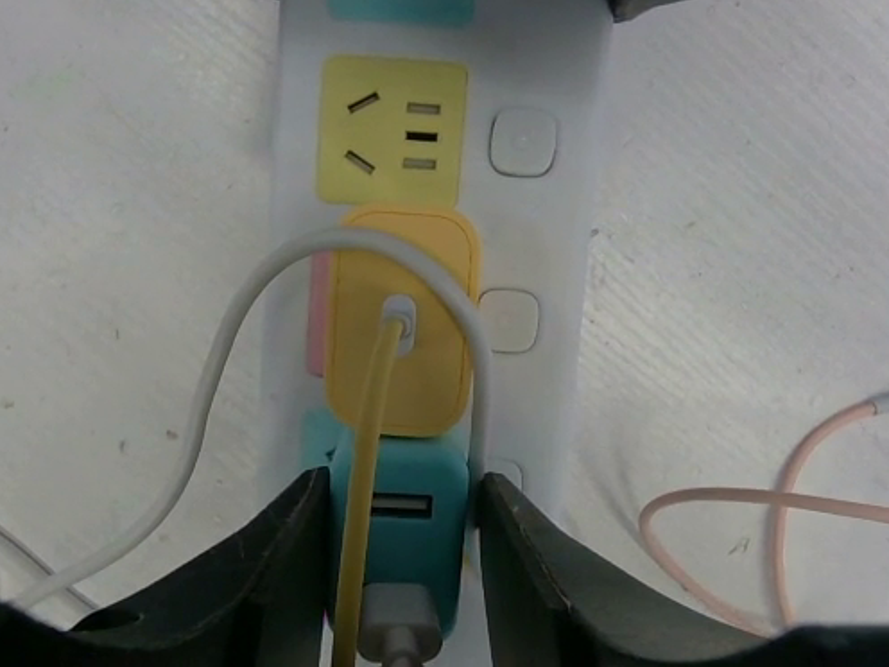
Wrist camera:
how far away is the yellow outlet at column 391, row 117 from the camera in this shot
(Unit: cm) approximately 16.3 cm
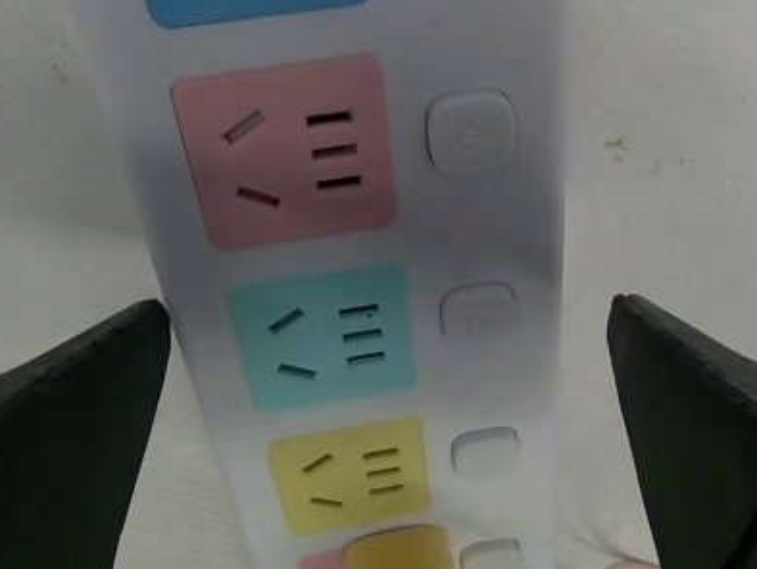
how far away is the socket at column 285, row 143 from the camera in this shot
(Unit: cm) approximately 12.4 cm
